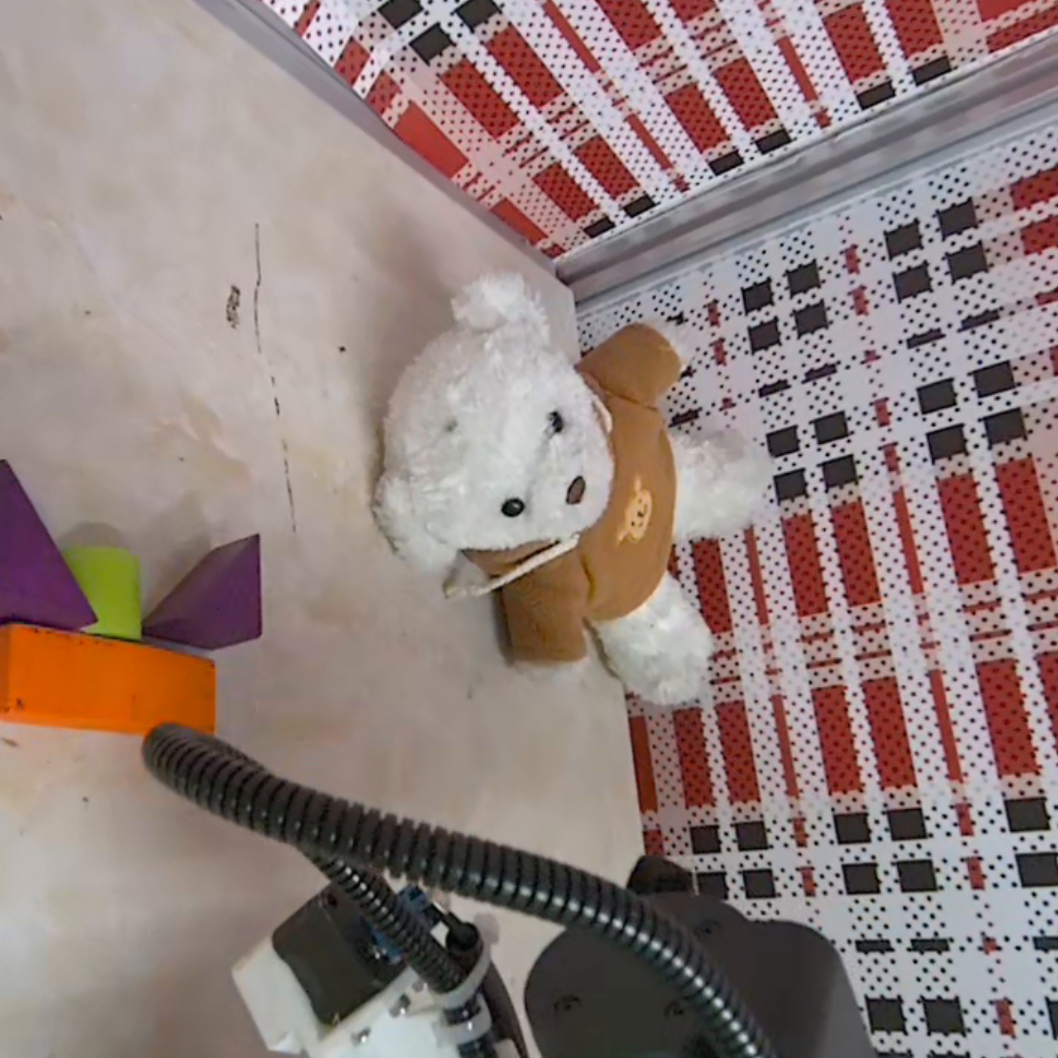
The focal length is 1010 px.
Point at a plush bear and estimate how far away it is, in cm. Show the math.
Pixel: (536, 494)
Edge pixels: (512, 653), (616, 335)
Size in the image = √((616 − 512)² + (653 − 335)²) = 335 px
Actual size ≈ 18.8 cm
Depth = focal length × actual size ÷ size in the image = 1010 × 18.8 ÷ 335 = 56.7 cm
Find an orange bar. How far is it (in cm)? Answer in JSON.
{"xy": [65, 682], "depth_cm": 34.5}
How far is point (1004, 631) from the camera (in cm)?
64.3
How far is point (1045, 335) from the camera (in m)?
0.652
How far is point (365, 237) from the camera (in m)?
0.577
